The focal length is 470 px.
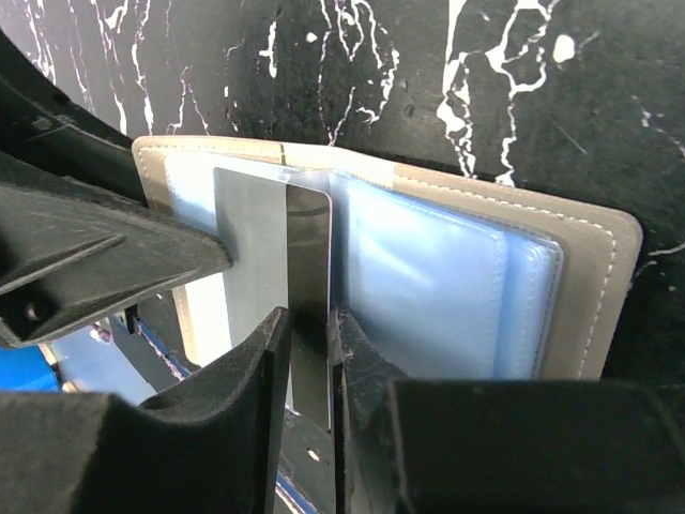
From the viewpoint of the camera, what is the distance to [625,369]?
10.2 cm

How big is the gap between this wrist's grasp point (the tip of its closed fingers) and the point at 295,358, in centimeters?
2.0

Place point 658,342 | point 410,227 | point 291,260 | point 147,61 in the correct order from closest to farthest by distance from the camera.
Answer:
point 658,342
point 410,227
point 291,260
point 147,61

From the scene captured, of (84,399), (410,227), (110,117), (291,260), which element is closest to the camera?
(84,399)

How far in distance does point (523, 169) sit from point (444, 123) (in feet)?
0.074

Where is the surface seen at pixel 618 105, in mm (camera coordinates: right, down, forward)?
(52, -29, 88)

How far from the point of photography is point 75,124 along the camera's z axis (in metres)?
0.165

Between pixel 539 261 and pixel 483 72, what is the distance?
4.4 cm

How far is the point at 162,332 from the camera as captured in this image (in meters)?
0.313

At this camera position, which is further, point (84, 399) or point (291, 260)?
point (291, 260)

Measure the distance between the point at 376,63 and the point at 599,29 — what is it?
5.4 cm

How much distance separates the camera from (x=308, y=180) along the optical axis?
13.4 centimetres

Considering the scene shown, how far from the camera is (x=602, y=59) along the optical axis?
8.8cm

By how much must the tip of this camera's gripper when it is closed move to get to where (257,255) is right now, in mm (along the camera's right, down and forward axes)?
(-17, -20, 6)

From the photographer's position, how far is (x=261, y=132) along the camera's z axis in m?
0.165

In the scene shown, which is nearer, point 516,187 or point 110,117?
point 516,187

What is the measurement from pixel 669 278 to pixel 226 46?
0.151 meters

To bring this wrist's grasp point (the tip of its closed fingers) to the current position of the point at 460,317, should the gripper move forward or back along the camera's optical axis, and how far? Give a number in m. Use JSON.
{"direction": "back", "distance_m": 0.037}

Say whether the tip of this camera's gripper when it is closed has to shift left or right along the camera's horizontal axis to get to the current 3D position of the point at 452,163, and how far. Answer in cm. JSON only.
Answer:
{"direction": "right", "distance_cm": 3.9}

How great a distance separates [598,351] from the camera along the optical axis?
0.332 ft

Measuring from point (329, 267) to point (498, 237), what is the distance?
53mm

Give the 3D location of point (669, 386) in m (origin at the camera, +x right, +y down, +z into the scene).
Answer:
(0.068, 0.027, 0.097)

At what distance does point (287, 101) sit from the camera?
15.1 cm

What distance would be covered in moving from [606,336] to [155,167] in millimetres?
147

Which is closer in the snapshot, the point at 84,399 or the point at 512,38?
the point at 84,399

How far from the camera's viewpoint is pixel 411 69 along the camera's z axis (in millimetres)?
116

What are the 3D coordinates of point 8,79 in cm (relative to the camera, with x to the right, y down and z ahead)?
(-11.6, -6.1, 15.7)
